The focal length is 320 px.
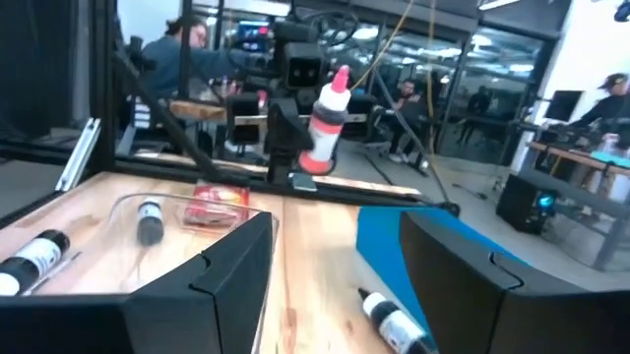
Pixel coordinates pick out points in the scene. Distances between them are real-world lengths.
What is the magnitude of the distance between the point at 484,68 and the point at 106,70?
5.116 meters

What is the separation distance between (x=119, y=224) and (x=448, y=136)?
16.238 feet

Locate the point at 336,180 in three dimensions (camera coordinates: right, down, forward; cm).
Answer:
(6.0, 1.6, 85.6)

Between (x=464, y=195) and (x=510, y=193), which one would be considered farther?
(x=464, y=195)

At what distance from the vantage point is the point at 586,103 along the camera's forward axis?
3504 millimetres

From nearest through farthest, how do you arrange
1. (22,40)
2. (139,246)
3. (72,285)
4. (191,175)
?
(72,285) < (139,246) < (191,175) < (22,40)

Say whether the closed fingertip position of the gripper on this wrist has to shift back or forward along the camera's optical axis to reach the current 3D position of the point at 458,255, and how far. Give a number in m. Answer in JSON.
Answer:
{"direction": "back", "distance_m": 0.037}

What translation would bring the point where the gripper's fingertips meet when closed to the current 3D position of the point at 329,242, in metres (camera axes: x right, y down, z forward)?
(0.016, 0.097, 0.435)

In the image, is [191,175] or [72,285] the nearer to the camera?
[72,285]

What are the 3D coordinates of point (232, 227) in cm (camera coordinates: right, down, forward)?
(-13.3, 8.8, 52.8)

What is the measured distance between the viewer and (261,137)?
0.395 meters

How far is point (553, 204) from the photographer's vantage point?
3.053 meters

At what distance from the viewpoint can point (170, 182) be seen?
0.655 meters

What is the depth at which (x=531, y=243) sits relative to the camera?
2908mm

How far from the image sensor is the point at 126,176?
2.129ft

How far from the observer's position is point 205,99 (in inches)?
71.23

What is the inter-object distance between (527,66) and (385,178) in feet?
9.382

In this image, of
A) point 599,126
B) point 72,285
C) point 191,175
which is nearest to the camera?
point 72,285

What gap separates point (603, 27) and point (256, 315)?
5.861 meters

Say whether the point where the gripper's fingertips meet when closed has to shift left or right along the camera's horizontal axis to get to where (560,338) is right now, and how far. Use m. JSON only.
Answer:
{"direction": "right", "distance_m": 0.026}

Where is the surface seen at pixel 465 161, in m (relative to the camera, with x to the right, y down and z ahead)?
(2.304, -0.191, 4.835)

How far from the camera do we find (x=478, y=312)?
65 mm

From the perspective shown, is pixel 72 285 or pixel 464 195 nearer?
pixel 72 285

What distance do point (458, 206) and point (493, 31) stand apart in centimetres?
486.7

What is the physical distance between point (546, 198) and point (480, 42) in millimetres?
2617

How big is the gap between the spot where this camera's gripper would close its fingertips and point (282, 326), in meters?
0.281

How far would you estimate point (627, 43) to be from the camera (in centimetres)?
390.0
